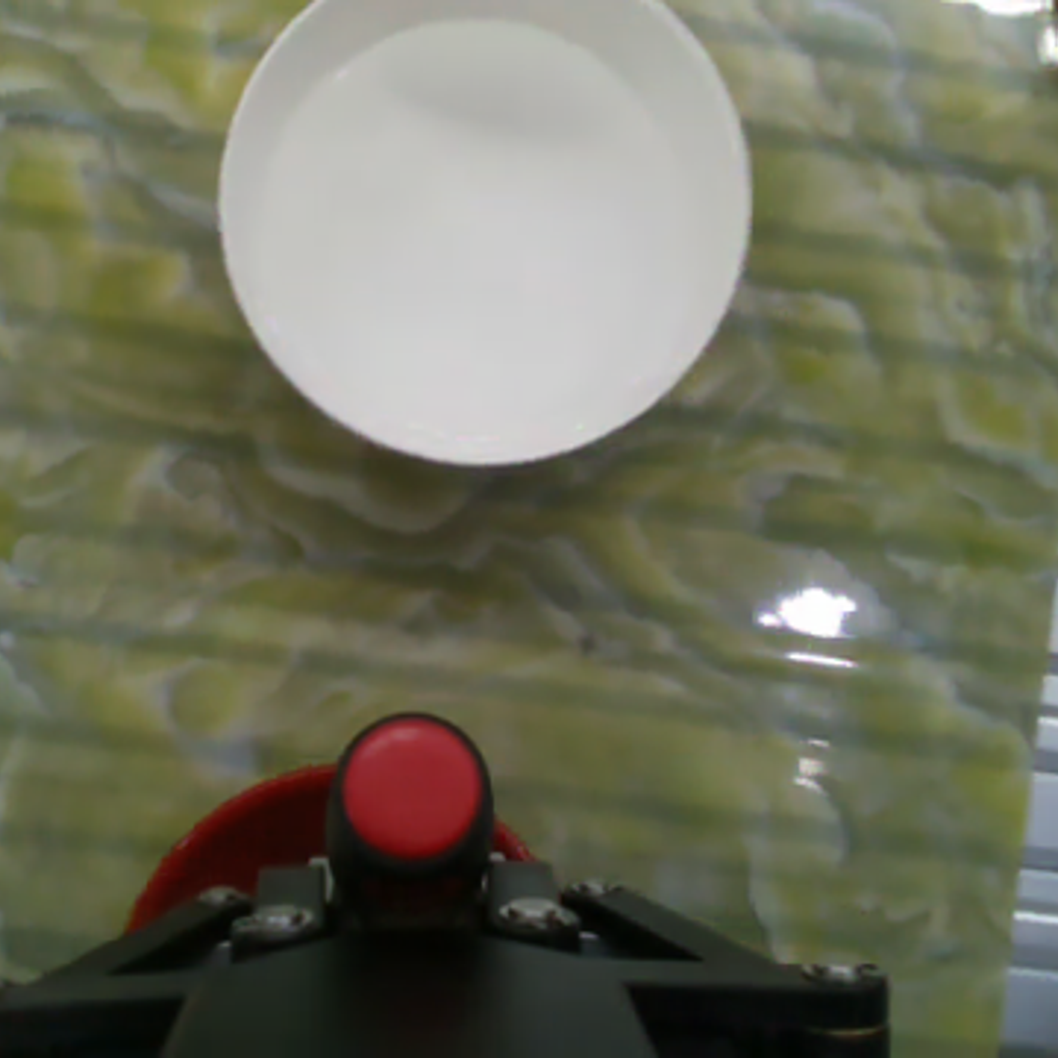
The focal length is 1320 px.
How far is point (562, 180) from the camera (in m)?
0.519
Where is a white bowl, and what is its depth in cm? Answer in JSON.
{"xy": [486, 166], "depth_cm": 51.9}
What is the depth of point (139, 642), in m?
0.525
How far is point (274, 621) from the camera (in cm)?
52.9
